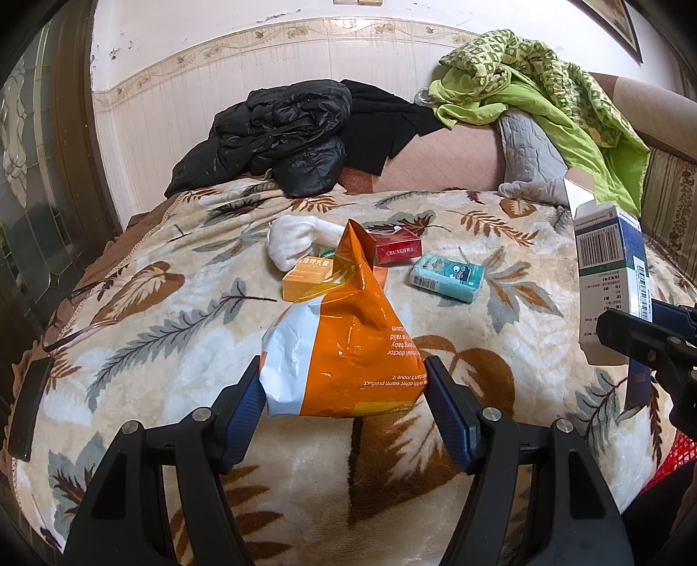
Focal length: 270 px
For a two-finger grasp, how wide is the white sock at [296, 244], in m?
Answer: 0.05m.
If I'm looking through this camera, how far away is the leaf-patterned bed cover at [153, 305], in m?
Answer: 0.27m.
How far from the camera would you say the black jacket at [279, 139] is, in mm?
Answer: 531mm.
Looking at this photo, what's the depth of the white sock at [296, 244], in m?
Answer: 0.27m.
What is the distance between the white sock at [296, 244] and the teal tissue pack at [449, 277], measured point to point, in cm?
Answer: 16cm.
